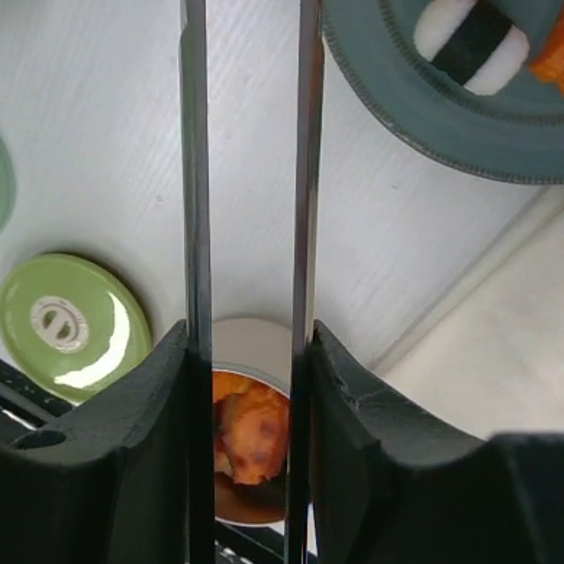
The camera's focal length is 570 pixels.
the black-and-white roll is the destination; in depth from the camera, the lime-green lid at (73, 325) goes closer
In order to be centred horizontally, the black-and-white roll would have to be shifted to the left.
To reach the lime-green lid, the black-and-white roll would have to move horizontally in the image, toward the left.
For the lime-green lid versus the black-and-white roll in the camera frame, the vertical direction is down.
